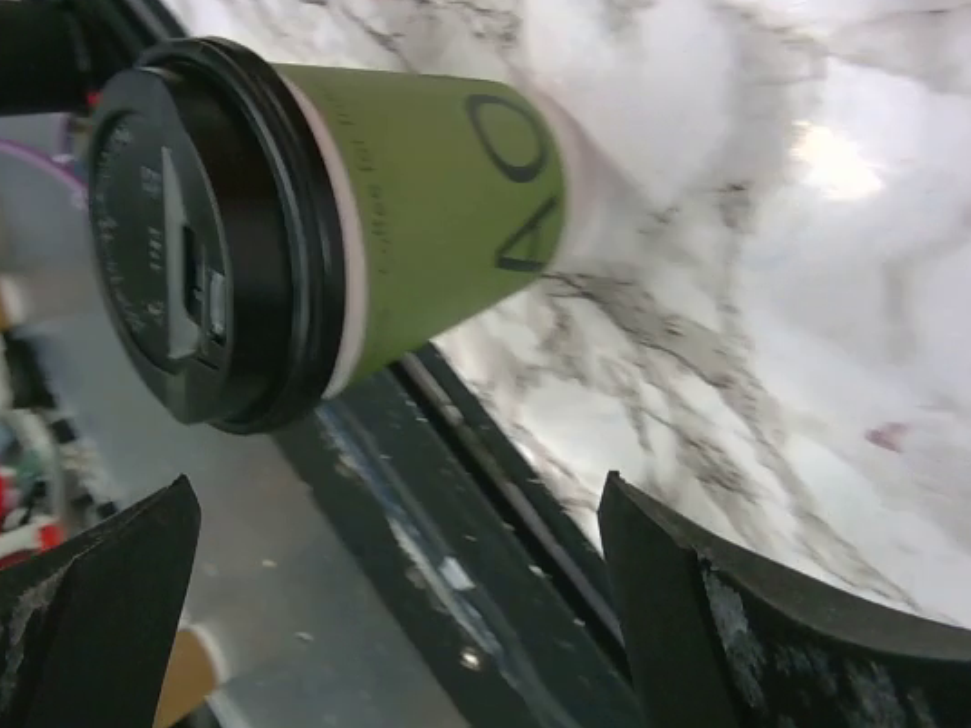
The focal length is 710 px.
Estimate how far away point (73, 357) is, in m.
0.705
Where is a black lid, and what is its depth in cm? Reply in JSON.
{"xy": [211, 196], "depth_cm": 12.9}
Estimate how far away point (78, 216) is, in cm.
55.7
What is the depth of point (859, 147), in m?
0.159
